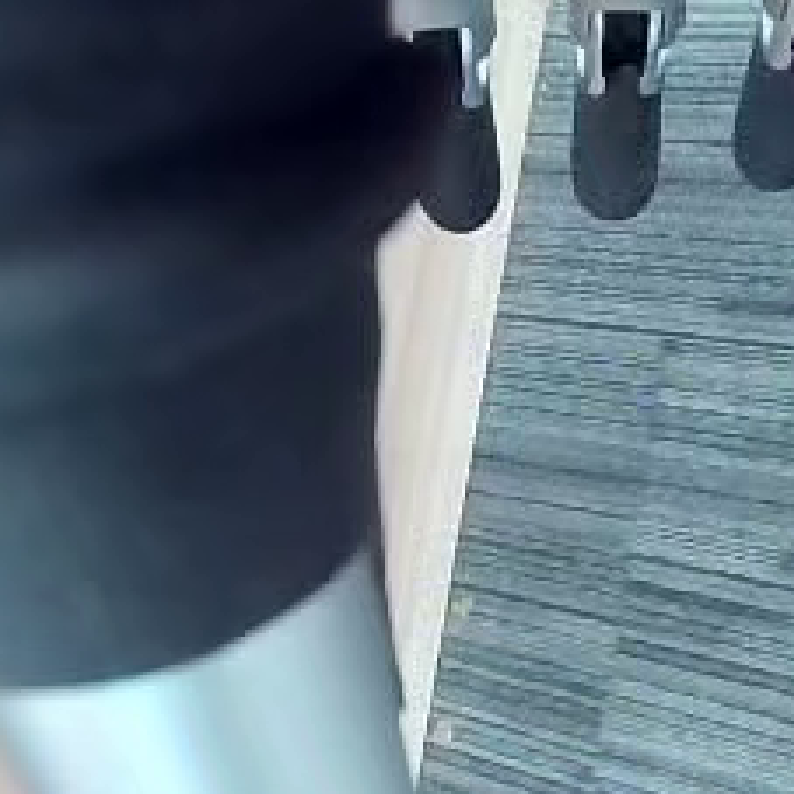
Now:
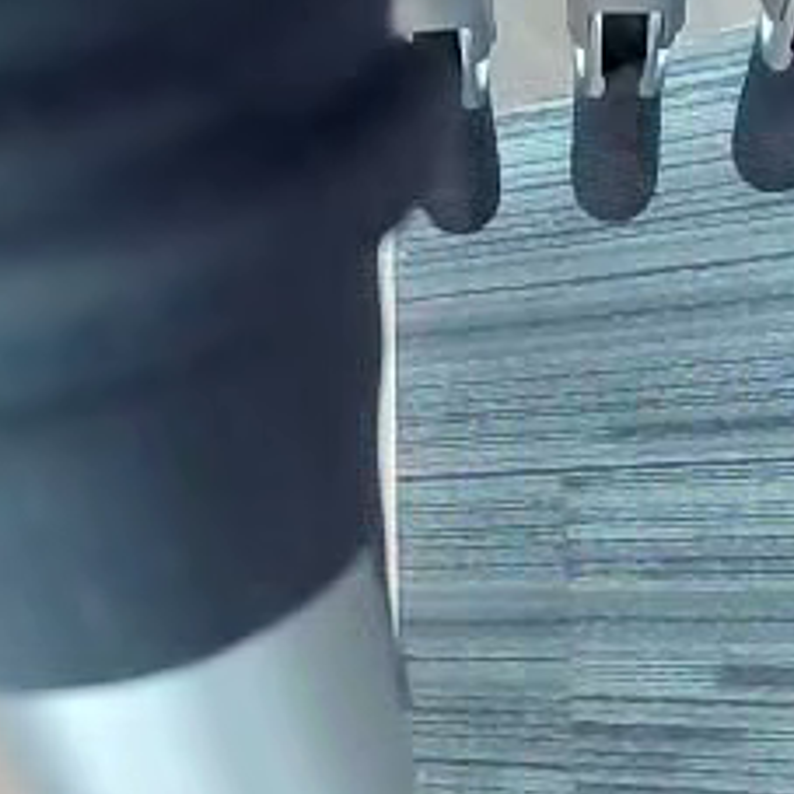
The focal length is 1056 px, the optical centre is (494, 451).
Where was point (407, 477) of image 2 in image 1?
[509, 314]
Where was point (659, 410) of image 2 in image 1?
[775, 289]
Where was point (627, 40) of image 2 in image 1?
on the gripper
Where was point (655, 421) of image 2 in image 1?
[768, 299]
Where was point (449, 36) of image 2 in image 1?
on the gripper
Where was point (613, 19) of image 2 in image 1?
on the gripper
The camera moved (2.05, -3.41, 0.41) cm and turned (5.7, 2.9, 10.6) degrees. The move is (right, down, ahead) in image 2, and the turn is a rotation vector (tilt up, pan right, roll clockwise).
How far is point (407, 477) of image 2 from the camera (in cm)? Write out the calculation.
Match in image 1: (509, 314)
Lens distortion: small
With the camera's turn undone = (509, 314) rotated by (-5.7, -2.9, -10.6) degrees = (440, 424)
Shift in y = 424 - 477 = -53 px
Pixels from centre = 424 - 451 = -27 px
Depth = (focal length × move down - pixels from centre × move ahead) / shift = (1056 × (-3.41) - (-27) × 0.41) / (-53) = (-3600.96 - (-11.07)) / (-53) = -3589.89 / (-53) = 67.7 cm
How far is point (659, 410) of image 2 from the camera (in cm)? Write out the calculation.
Match in image 1: (775, 289)
Lens distortion: small
With the camera's turn undone = (775, 289) rotated by (-5.7, -2.9, -10.6) degrees = (692, 353)
Shift in y = 353 - 410 = -57 px
Pixels from centre = 353 - 451 = -98 px
Depth = (focal length × move down - pixels from centre × move ahead) / shift = (1056 × (-3.41) - (-98) × 0.41) / (-57) = (-3600.96 - (-40.18)) / (-57) = -3560.78 / (-57) = 62.5 cm
